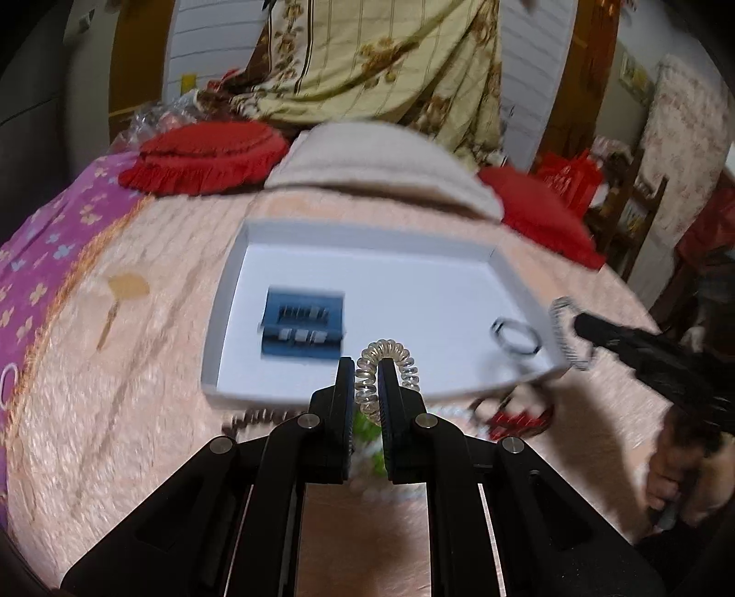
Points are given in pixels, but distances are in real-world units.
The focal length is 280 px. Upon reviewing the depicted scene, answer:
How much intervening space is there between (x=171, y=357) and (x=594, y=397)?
1.401 ft

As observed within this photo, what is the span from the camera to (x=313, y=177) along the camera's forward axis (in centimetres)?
42.6

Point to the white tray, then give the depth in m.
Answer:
[368, 239], 0.334 m

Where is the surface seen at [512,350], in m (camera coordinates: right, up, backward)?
(0.157, -0.052, -0.267)

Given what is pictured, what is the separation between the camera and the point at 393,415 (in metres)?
0.083

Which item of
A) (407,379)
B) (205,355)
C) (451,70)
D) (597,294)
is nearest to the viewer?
(407,379)

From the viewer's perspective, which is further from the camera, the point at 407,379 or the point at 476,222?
the point at 476,222

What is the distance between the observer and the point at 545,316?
28.3 centimetres

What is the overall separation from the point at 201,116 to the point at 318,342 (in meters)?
0.855

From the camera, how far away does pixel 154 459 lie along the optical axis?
0.123 m

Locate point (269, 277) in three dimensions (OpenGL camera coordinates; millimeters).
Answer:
(-96, 25, -276)

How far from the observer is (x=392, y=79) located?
73.2 centimetres

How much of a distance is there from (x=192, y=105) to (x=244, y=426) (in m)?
0.963

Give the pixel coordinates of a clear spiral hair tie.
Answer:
[367,378]

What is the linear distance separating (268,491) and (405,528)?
0.136m

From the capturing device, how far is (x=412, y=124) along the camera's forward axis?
2.830 ft

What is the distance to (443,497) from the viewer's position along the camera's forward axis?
0.168ft

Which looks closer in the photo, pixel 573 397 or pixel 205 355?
pixel 205 355

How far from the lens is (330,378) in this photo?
20.8cm
